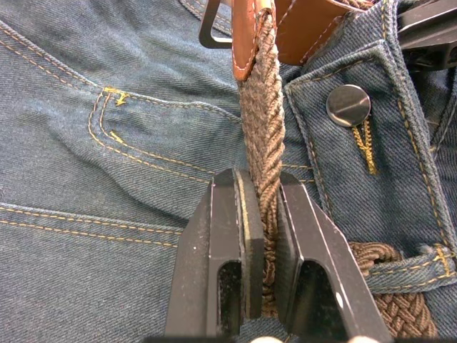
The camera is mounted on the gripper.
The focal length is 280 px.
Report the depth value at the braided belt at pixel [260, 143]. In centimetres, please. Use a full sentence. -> Looking through the camera, the braided belt at pixel [260, 143] is about 7.4 centimetres away.
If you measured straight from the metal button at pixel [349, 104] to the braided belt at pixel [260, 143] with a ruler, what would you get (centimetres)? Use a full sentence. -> The distance separating the metal button at pixel [349, 104] and the braided belt at pixel [260, 143] is roughly 4.6 centimetres.
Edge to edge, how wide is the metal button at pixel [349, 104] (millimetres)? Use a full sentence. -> The physical width of the metal button at pixel [349, 104] comes out to 15 millimetres.
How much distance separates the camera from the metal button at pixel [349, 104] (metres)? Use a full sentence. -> From the viewpoint of this photo, the metal button at pixel [349, 104] is 0.099 metres away.
